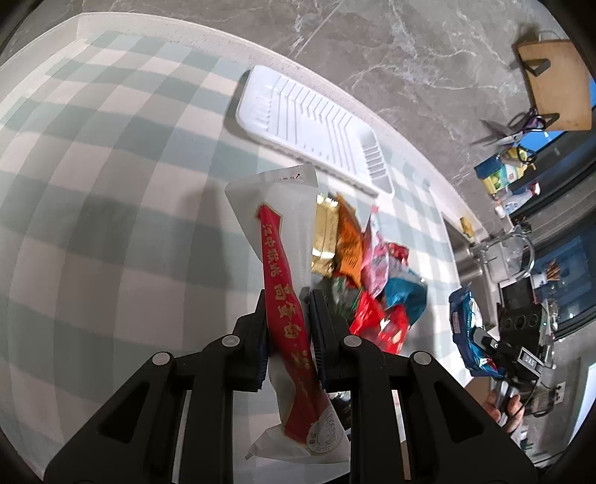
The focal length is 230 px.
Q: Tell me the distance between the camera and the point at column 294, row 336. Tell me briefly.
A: About 8.2 centimeters from the camera.
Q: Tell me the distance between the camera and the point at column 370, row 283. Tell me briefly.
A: About 25.0 centimeters from the camera.
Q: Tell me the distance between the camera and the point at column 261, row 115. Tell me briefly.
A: About 29.2 centimeters from the camera.
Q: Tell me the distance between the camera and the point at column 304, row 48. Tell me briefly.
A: About 32.1 centimeters from the camera.
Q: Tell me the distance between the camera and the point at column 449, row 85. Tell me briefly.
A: About 34.2 centimeters from the camera.
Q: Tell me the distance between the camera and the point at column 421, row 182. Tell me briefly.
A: About 57.6 centimeters from the camera.
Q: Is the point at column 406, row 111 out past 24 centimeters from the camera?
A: yep
